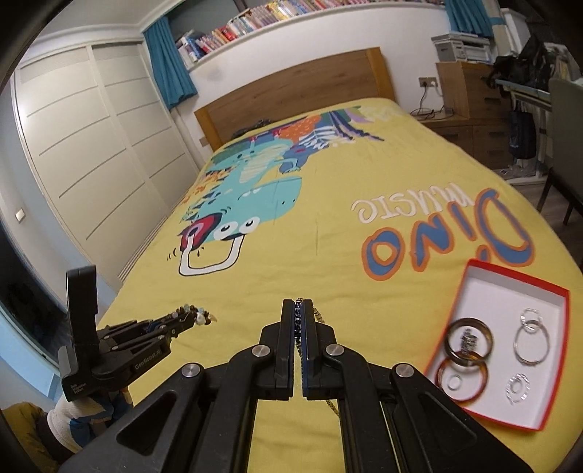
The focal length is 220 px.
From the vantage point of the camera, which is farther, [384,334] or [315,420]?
[384,334]

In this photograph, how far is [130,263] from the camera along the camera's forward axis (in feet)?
3.625

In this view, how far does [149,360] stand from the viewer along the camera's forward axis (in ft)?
0.457

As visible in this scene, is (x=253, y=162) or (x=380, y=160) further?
(x=253, y=162)

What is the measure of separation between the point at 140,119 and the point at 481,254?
205.7 centimetres

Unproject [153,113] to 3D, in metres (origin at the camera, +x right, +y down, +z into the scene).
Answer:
(-1.204, -1.134, 1.352)

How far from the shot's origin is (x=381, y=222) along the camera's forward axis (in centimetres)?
43.5

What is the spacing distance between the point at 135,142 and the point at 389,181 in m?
1.656

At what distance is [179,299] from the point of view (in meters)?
0.495

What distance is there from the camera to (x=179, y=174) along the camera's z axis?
5.461 ft

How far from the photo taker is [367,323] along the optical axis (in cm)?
29.8

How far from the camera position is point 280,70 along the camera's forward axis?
1.290m

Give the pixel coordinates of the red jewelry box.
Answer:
[510, 291]

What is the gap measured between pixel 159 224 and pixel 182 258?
990 mm

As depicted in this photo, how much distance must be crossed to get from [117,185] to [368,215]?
4.722 ft

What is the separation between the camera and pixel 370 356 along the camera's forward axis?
26.1 cm

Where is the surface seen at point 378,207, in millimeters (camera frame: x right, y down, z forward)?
(182, -91, 478)

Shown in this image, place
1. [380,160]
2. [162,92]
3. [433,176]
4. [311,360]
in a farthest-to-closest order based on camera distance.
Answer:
[162,92] → [380,160] → [433,176] → [311,360]
